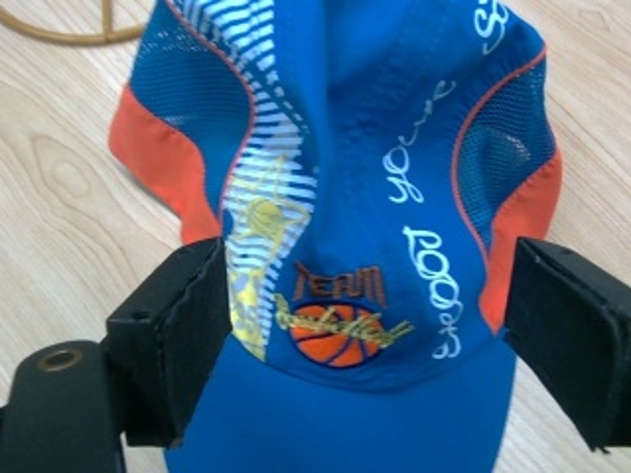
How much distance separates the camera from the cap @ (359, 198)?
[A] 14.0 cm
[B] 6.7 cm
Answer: [A]
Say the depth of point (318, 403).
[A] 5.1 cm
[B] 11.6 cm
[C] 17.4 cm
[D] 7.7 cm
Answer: [C]
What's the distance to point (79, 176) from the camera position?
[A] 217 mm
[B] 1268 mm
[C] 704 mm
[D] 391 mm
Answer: [A]
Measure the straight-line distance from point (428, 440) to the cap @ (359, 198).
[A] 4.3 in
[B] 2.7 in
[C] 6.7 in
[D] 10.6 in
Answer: [A]
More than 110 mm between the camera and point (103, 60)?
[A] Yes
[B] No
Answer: [A]
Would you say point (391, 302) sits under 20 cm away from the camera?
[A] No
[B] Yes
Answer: [B]
